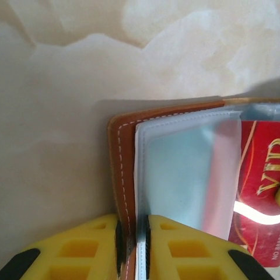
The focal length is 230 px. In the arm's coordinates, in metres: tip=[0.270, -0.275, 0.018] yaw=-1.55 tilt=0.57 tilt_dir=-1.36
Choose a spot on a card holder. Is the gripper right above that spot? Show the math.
Card holder: pixel (123, 151)
Going straight down, the gripper lands at: (134, 225)
Gap right in the picture ≈ -0.004 m
Gap up in the picture ≈ 0.034 m
Picture right, in the arm's axes = (cos(yaw), sin(yaw)) = (cos(-1.55), sin(-1.55)) = (0.021, -1.000)
Picture up, in the arm's axes = (-sin(yaw), cos(yaw)) = (1.000, 0.021)
Move = gap right × picture right + gap up × picture up = -0.004 × (0.021, -1.000) + 0.034 × (1.000, 0.021) = (0.034, 0.005) m
Goal = tip + move = (0.270, -0.275) + (0.034, 0.005) = (0.304, -0.270) m
Distance to move = √(0.034² + 0.005²) = 0.034 m
Lined up (within 0.02 m)? 0.034 ≥ 0.02, so no
